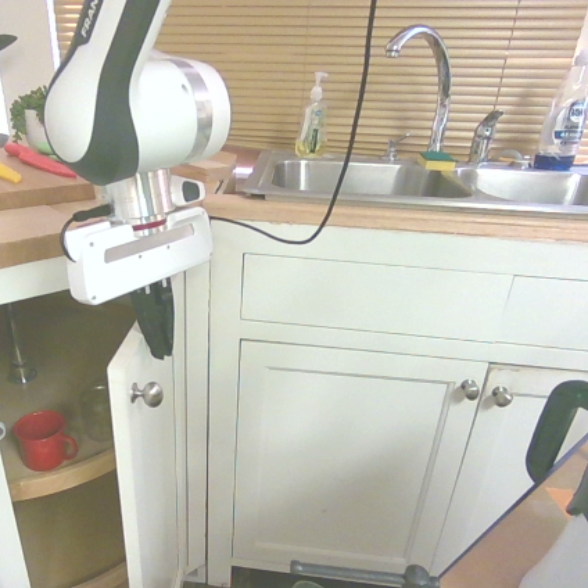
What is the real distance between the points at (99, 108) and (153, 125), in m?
0.050
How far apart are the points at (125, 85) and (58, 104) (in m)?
0.062
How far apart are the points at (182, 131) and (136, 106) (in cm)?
5.7
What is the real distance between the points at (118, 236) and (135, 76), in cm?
19.7
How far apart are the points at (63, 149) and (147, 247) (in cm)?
18.1
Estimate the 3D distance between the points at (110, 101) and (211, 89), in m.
0.118
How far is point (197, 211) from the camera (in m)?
0.654
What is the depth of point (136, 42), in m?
0.388
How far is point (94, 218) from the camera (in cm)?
57.1
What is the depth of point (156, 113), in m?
0.448
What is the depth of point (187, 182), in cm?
62.2
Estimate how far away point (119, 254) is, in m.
0.588
